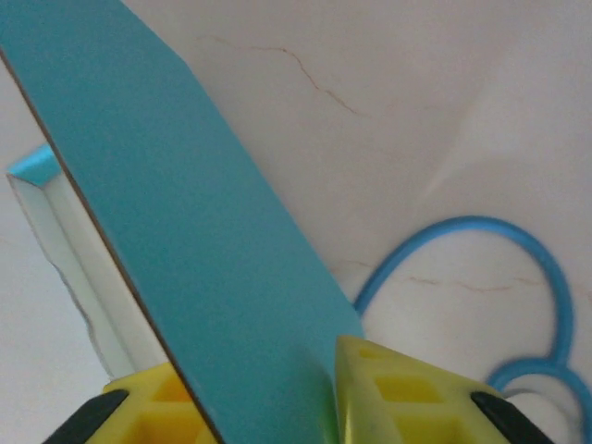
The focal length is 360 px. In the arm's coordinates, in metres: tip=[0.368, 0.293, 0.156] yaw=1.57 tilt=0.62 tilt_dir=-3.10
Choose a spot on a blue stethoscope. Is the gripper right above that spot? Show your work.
Blue stethoscope: at (553, 364)
Where the gripper would land: (305, 309)
Offset right in the image ≈ 0.147 m
Offset up in the image ≈ -0.031 m
Image right, in the arm's axes = (cos(yaw), sin(yaw)) = (cos(1.57), sin(1.57)) = (0.001, 1.000)
Image up, in the arm's axes = (-sin(yaw), cos(yaw)) = (-1.000, 0.001)
Move = offset right × image right + offset up × image up = 0.147 × (0.001, 1.000) + (-0.031) × (-1.000, 0.001) = (0.031, 0.147) m
Goal = tip + move = (0.368, 0.293) + (0.031, 0.147) = (0.399, 0.440) m
Distance to move = √(0.031² + 0.147²) = 0.150 m
Lined up (within 0.02 m)? 0.150 ≥ 0.02, so no
